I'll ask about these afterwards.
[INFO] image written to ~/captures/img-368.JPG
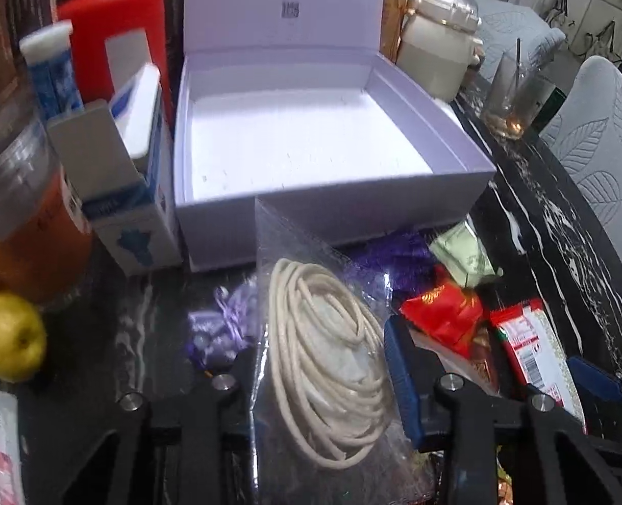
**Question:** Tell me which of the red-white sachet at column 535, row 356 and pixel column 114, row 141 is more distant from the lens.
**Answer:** the red-white sachet at column 535, row 356

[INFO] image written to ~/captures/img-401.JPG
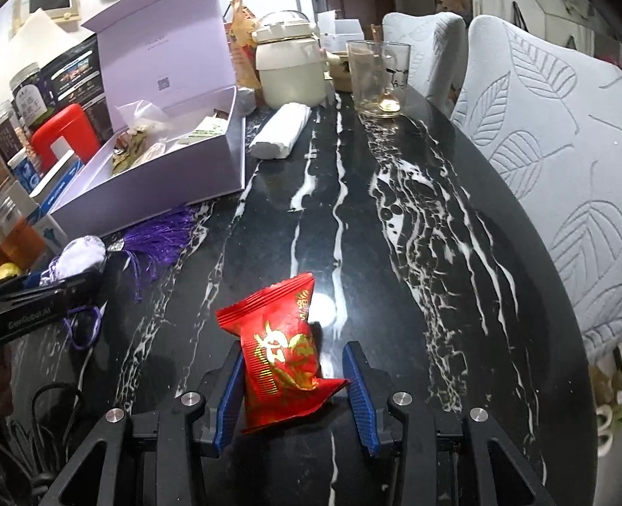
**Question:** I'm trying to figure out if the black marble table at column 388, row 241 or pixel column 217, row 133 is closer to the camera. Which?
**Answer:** the black marble table at column 388, row 241

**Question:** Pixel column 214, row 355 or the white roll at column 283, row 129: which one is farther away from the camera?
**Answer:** the white roll at column 283, row 129

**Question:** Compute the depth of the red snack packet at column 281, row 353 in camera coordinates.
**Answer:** approximately 10 centimeters

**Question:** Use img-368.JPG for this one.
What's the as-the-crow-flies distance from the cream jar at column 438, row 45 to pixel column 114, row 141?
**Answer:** approximately 35 centimeters

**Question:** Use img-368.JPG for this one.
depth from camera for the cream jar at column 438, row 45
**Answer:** approximately 28 centimeters

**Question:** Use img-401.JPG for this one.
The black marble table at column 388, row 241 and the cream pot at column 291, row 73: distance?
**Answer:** approximately 28 centimeters

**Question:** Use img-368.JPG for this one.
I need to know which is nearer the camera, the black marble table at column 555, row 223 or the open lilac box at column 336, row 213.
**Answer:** the open lilac box

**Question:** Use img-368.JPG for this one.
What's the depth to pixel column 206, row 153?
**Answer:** approximately 25 centimeters

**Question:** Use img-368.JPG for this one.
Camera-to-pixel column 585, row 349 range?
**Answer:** approximately 18 centimeters

